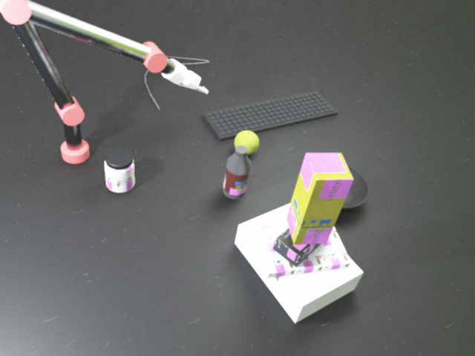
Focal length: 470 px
**Question:** What distance separates the box @ (318,197) from the camera?
Options: 894 millimeters | 493 millimeters | 272 millimeters
**Answer:** 894 millimeters

**Question:** What distance separates the keyboard @ (269,114) from the camera?
Options: 831 millimeters | 2694 millimeters | 462 millimeters | 1496 millimeters
**Answer:** 1496 millimeters

**Question:** What distance separates the jar @ (119,170) from the camera?
Options: 1146 millimeters | 207 millimeters | 367 millimeters | 648 millimeters
**Answer:** 1146 millimeters

**Question:** What distance separates point (274,189) from the camera?
Options: 395 millimeters | 1283 millimeters | 711 millimeters
**Answer:** 1283 millimeters

**Question:** What distance separates point (13,7) from the camera?
Options: 516 millimeters | 291 millimeters | 915 millimeters | 164 millimeters
**Answer:** 915 millimeters

**Question:** What distance separates the bottle @ (237,173) from the camera?
Options: 2231 millimeters | 1174 millimeters
**Answer:** 1174 millimeters

**Question:** Camera-to-point (257,160) range?
Options: 2963 millimeters | 1358 millimeters | 6465 millimeters
**Answer:** 1358 millimeters

